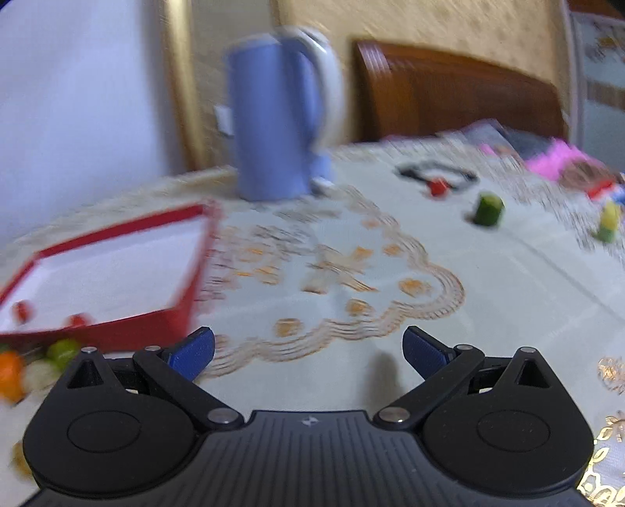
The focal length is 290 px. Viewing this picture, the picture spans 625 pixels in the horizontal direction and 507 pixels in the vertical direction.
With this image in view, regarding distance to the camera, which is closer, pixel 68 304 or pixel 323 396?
pixel 323 396

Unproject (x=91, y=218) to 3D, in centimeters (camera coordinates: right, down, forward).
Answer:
(-43.4, -8.3, 46.6)

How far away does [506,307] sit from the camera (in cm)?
17.9

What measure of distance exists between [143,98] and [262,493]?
1.041 metres

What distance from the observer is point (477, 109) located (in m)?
1.043

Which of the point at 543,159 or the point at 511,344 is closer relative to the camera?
the point at 511,344

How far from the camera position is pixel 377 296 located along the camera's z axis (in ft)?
0.688

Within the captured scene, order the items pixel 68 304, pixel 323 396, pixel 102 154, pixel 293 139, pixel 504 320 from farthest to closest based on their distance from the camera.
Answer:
pixel 102 154 > pixel 293 139 > pixel 68 304 > pixel 504 320 > pixel 323 396

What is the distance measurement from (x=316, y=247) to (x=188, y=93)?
0.738m

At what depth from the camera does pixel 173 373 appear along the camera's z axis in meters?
0.072

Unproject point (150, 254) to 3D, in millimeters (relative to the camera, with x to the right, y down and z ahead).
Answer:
(-177, -6, 297)

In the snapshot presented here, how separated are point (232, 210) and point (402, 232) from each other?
225 mm

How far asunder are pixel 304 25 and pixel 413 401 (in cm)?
109.4

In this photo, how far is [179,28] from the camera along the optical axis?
0.594 m

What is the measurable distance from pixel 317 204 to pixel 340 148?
0.311 meters

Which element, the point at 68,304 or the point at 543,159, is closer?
the point at 68,304

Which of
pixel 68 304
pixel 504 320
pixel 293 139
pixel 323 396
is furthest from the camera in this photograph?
pixel 293 139

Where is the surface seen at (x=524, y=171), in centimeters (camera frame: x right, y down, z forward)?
(41.6, -17.2, 43.1)

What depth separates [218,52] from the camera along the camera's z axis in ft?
2.264

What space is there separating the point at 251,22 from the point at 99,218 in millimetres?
731

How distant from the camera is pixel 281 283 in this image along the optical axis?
0.776 ft

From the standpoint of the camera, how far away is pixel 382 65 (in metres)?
0.844

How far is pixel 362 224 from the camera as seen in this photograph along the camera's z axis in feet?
1.003
